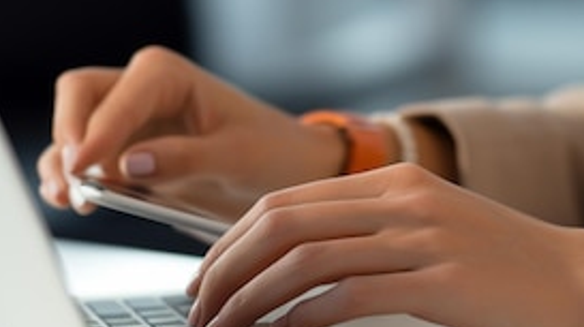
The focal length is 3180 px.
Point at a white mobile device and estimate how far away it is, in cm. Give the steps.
Position in the image: (144, 208)
Endpoints: (71, 182), (223, 234)
Apparent size = √((223 − 71)² + (234 − 182)²) = 161 px
Physical size ≈ 7.7 cm
Distance from the camera = focal length × physical size ÷ apparent size = 3180 × 7.7 ÷ 161 = 152.1 cm
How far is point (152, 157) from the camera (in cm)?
169.0
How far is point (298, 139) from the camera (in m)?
1.787
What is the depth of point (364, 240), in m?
1.393
